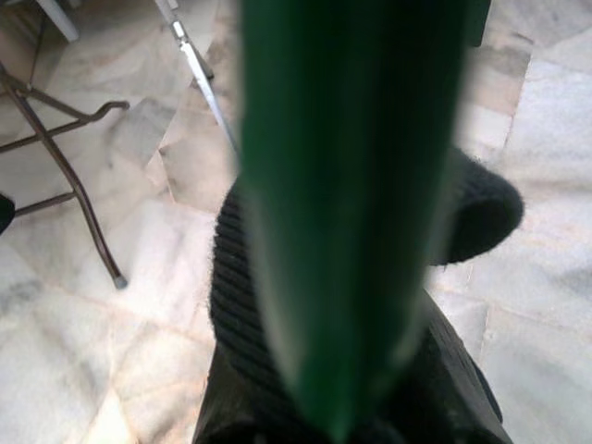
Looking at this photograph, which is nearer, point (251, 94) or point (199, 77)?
point (251, 94)

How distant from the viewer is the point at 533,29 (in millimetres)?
1014

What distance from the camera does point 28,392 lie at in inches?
30.01

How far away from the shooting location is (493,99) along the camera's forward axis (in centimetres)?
92.2

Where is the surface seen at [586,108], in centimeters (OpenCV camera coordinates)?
(69.0, -28.3, 86.6)

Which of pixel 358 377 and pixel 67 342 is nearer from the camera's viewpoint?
pixel 358 377

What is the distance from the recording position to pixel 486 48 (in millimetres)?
1008

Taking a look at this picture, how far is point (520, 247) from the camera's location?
2.424 ft

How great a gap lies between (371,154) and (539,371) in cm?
74.3

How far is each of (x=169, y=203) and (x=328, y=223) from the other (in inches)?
35.86

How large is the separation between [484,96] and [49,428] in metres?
1.227

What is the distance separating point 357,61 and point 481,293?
0.744m

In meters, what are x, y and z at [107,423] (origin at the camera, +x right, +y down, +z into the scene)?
(-0.368, 0.381, 0.714)

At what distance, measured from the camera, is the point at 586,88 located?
894 mm

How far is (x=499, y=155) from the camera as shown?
0.845m

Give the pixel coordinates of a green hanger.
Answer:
[348,185]

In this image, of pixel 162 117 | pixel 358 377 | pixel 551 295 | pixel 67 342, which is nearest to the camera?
pixel 358 377

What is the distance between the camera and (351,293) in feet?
0.223
